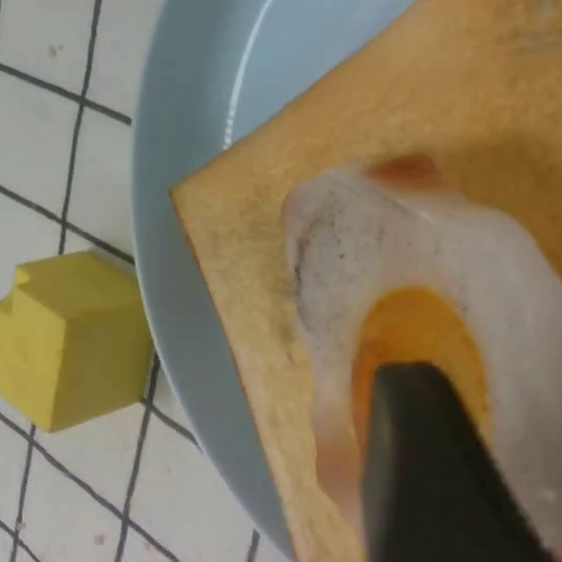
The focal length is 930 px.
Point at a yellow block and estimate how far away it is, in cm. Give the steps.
Pixel: (69, 347)
Opposite edges: (41, 260), (82, 421)
Apparent size = √((82 - 41)² + (421 - 260)²) = 166 px
True size ≈ 4.6 cm
Depth = focal length × true size / apparent size = 930 × 4.6 / 166 = 25.8 cm
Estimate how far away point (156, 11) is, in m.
0.23
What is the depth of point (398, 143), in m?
0.17
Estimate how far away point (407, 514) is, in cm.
8.5
